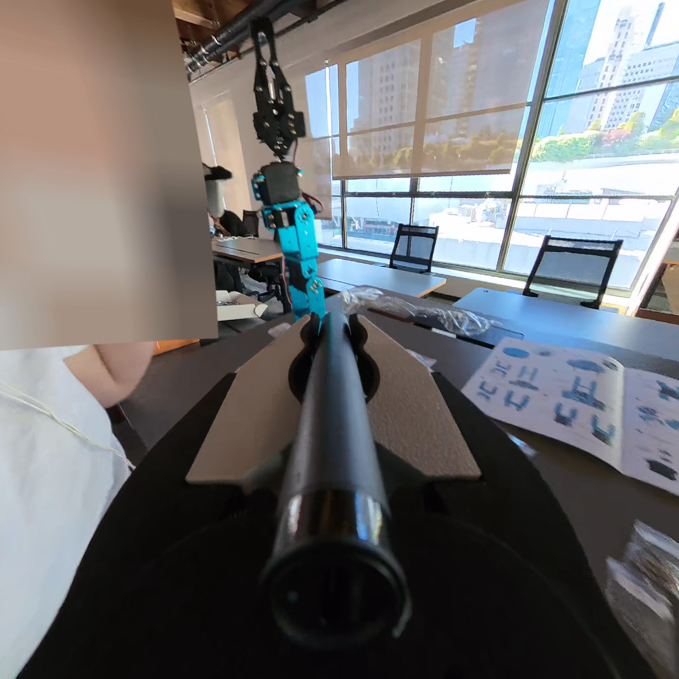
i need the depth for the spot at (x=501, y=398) 46.3cm
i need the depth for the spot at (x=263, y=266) 299.8cm
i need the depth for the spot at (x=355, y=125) 388.1cm
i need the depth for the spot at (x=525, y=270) 324.4cm
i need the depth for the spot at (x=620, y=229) 262.6cm
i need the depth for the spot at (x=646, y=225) 250.8cm
